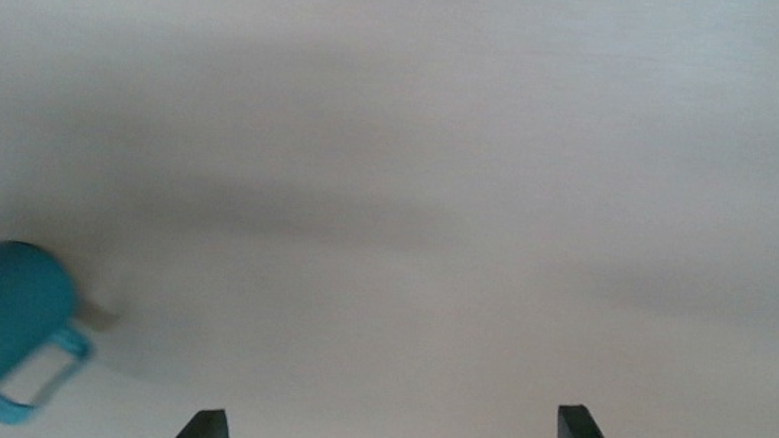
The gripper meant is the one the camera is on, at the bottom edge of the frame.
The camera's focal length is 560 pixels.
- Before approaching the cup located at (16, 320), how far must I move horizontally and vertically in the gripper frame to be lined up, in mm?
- It's 234 millimeters left and 23 millimeters down.
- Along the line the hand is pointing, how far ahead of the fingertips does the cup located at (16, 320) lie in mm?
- 166 millimeters from the fingertips.
